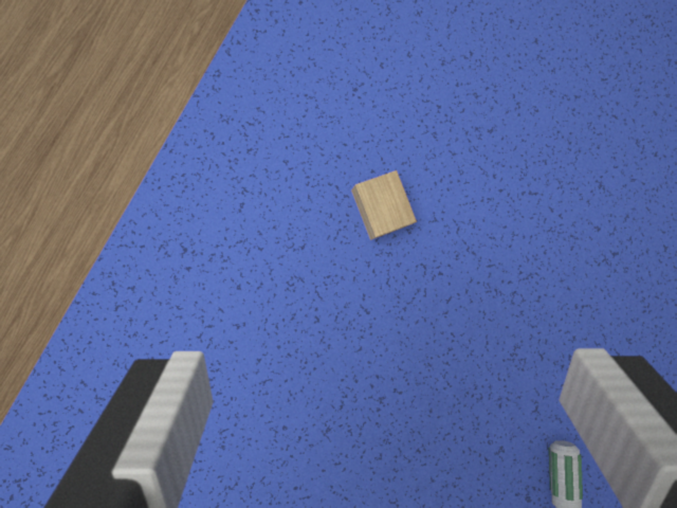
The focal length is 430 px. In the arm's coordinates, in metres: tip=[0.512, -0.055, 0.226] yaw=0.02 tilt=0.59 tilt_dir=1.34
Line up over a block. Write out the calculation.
Block: pixel (383, 204)
Where the gripper would land: (307, 319)
Error right in the picture: about 0.050 m
Error up in the picture: about 0.076 m
Picture right, in the arm's axes = (cos(yaw), sin(yaw)) = (cos(0.02), sin(0.02)) = (1.000, 0.020)
Picture up, in the arm's axes = (-sin(yaw), cos(yaw)) = (-0.020, 1.000)
Move = error right * picture right + error up * picture up = 0.050 * (1.000, 0.020) + 0.076 * (-0.020, 1.000) = (0.048, 0.077) m
Goal = tip + move = (0.512, -0.055) + (0.048, 0.077) = (0.560, 0.022) m
Distance to move = sqrt(0.048^2 + 0.077^2) = 0.091 m
Lined up to begin with (within 0.02 m)? 0.091 >= 0.02, so no
